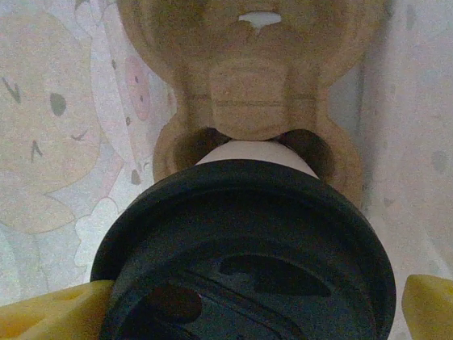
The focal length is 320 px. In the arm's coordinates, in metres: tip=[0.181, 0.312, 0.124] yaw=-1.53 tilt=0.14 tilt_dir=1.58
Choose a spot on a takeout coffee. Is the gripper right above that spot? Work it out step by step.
Takeout coffee: at (242, 269)
Spot straight below the gripper: (263, 291)
Offset right in the picture ≈ -0.003 m
Offset up in the picture ≈ 0.018 m
Picture right, in the arm's axes = (cos(yaw), sin(yaw)) = (cos(-1.53), sin(-1.53)) = (0.041, -0.999)
Picture up, in the arm's axes = (-sin(yaw), cos(yaw)) = (0.999, 0.041)
Move = offset right * picture right + offset up * picture up = -0.003 * (0.041, -0.999) + 0.018 * (0.999, 0.041) = (0.018, 0.004) m
Target = tip + move = (0.181, 0.312) + (0.018, 0.004) = (0.199, 0.316) m
Distance to move = sqrt(0.018^2 + 0.004^2) = 0.018 m
Lined up (within 0.02 m)? 0.018 < 0.02, so yes
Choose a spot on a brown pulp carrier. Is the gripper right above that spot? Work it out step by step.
Brown pulp carrier: at (242, 75)
Spot straight below the gripper: (263, 291)
Offset right in the picture ≈ -0.017 m
Offset up in the picture ≈ 0.053 m
Picture right, in the arm's axes = (cos(yaw), sin(yaw)) = (cos(-1.53), sin(-1.53)) = (0.041, -0.999)
Picture up, in the arm's axes = (-sin(yaw), cos(yaw)) = (0.999, 0.041)
Move = offset right * picture right + offset up * picture up = -0.017 * (0.041, -0.999) + 0.053 * (0.999, 0.041) = (0.052, 0.019) m
Target = tip + move = (0.181, 0.312) + (0.052, 0.019) = (0.233, 0.331) m
Distance to move = sqrt(0.052^2 + 0.019^2) = 0.055 m
Lined up (within 0.02 m)? 0.055 >= 0.02, so no
